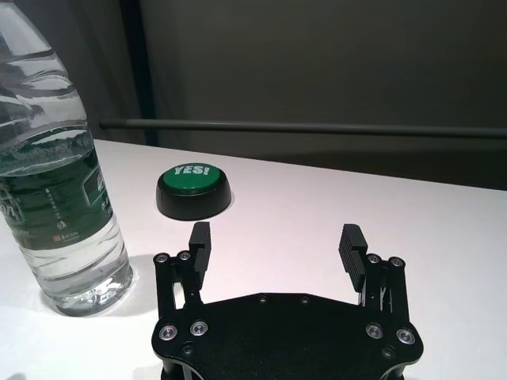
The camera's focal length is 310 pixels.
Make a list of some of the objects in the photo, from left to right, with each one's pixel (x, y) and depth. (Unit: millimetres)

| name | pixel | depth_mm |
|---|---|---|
| clear plastic water bottle | [55, 203] | 185 |
| green black push button | [188, 191] | 335 |
| black metal rod | [475, 132] | 658 |

